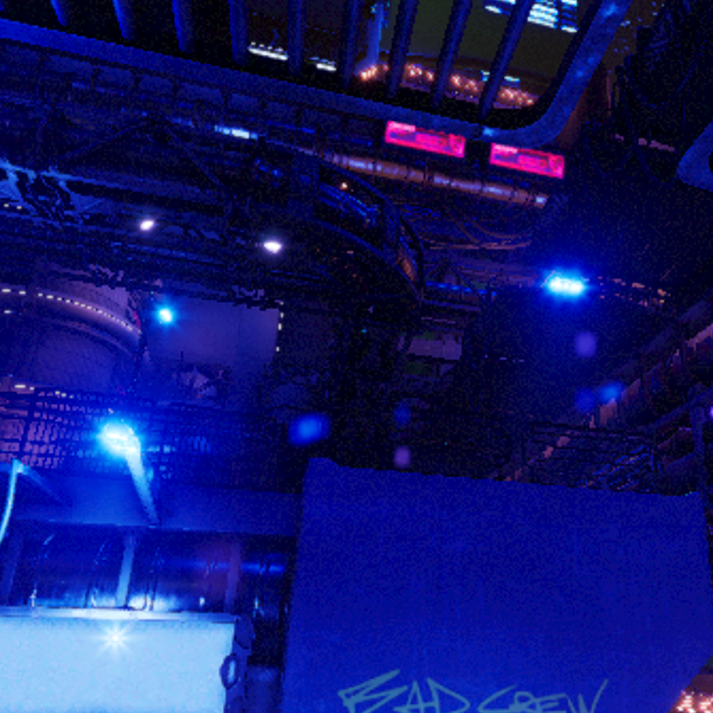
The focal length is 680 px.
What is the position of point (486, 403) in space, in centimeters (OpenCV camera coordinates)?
(476, 170, 2382)

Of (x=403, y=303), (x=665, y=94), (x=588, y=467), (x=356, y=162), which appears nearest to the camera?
(x=665, y=94)

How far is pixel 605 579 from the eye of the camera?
1095cm

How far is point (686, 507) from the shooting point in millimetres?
11604

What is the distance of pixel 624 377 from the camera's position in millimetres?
19363

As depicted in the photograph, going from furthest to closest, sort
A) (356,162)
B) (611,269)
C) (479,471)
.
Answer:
(356,162) → (479,471) → (611,269)

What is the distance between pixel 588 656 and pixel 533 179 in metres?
45.2

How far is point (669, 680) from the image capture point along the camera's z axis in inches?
408

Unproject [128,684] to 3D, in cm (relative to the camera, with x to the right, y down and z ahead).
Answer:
(-304, 456, 981)

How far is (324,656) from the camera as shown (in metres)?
10.2

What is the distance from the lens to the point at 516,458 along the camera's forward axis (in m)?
27.9

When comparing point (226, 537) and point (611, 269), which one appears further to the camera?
point (611, 269)

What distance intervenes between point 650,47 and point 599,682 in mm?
9880

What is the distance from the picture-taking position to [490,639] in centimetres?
1042

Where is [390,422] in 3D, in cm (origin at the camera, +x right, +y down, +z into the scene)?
(237, 411, 4163)

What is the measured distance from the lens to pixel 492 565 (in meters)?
10.9

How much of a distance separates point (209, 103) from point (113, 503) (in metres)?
45.4

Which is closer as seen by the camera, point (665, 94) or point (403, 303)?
point (665, 94)

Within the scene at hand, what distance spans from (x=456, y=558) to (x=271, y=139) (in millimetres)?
44155

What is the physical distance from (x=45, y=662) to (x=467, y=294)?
2086 cm

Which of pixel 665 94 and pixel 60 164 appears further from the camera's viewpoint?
pixel 60 164

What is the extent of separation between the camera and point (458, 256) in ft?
178

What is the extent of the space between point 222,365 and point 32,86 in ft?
70.1
